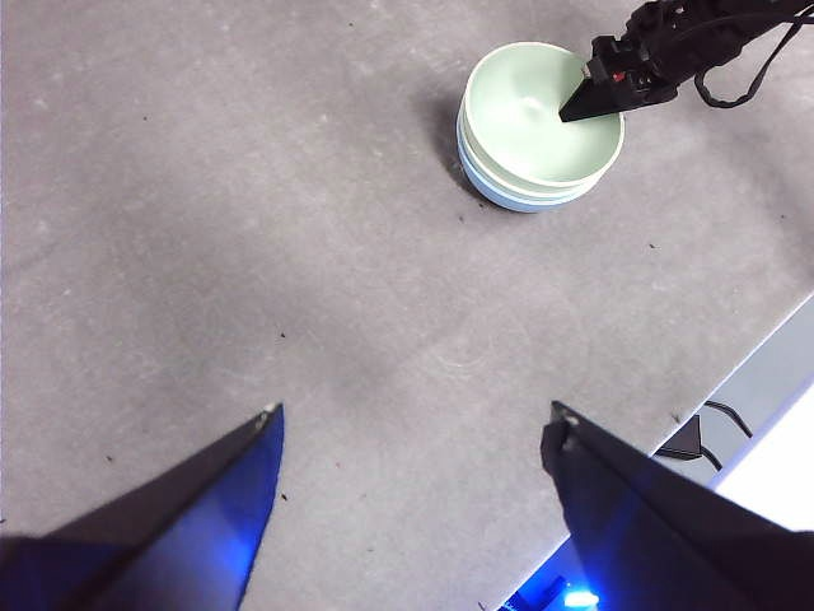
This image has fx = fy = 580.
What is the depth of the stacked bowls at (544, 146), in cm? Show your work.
Actual size ≈ 14.6 cm
Opposite edges: (481, 58), (580, 197)
Size in pixels = √((580 − 481)² + (197 − 58)²) = 171 px
Distance from the camera = focal length × actual size / size in pixels = 580 × 14.6 / 171 = 49.5 cm
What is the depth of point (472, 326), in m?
0.488
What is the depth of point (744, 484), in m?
0.495
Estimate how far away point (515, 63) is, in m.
0.517
